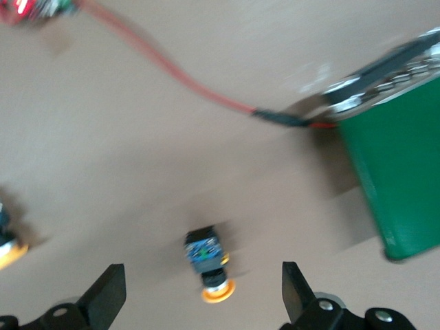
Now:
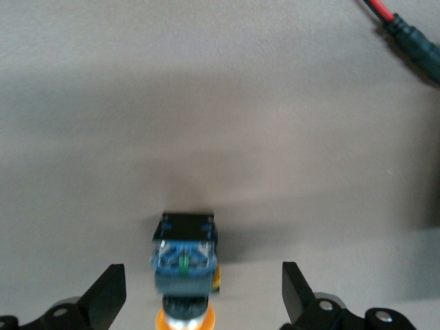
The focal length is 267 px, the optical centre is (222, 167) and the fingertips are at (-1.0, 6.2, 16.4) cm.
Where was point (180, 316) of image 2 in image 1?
[212, 284]
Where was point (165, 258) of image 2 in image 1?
[193, 252]
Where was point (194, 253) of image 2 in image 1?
[206, 245]
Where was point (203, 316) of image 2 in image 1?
[226, 282]
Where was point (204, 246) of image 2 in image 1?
[211, 240]
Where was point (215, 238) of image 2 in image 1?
[216, 235]
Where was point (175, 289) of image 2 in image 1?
[204, 268]
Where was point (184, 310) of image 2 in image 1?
[213, 280]
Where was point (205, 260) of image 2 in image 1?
[213, 247]
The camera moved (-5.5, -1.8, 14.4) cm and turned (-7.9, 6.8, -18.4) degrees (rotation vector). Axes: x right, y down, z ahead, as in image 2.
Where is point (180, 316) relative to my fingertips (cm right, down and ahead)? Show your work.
In image 1: (212, 284)
Lens distortion: small
Corrected for the turn = (212, 284) rotated by (7.9, -6.8, 18.4) degrees = (152, 231)
Shift in y = 231 - 316 = -85 px
Pixels from centre = 231 - 167 = 64 px
Depth = (focal length * move down - pixels from centre * move ahead) / shift = (267 * (-1.8) - 64 * 14.4) / (-85) = (-480.6 - 921.6) / (-85) = -1402.2 / (-85) = 16.5 cm
Right of the camera = (x - centre x) * depth / focal length = (180 - 222) * 16.5 / 267 = -2.6 cm
Down from the camera = (y - centre y) * depth / focal length = (316 - 167) * 16.5 / 267 = 9.2 cm
From the fingertips = (right, down, depth) - fingertips = (-2.6, 9.2, 16.5) - (-1.0, 6.2, 16.4) = (-1.6, 3.0, 0.1) cm
If I closed now, would that point be between the fingertips? no
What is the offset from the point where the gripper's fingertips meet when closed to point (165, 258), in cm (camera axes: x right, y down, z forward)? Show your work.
In image 1: (193, 252)
Lens distortion: small
Corrected for the turn = (193, 252) rotated by (7.9, -6.8, 18.4) degrees = (143, 197)
Shift in y = 197 - 258 = -61 px
Pixels from centre = 197 - 167 = 30 px
Depth = (focal length * move down - pixels from centre * move ahead) / shift = (267 * (-1.8) - 30 * 14.4) / (-61) = (-480.6 - 432) / (-61) = -912.6 / (-61) = 15.0 cm
Right of the camera = (x - centre x) * depth / focal length = (165 - 222) * 15.0 / 267 = -3.2 cm
Down from the camera = (y - centre y) * depth / focal length = (258 - 167) * 15.0 / 267 = 5.1 cm
From the fingertips = (right, down, depth) - fingertips = (-3.2, 5.1, 15.0) - (-1.0, 6.2, 16.4) = (-2.2, -1.1, -1.4) cm
If I closed now, would that point be between the fingertips? maybe
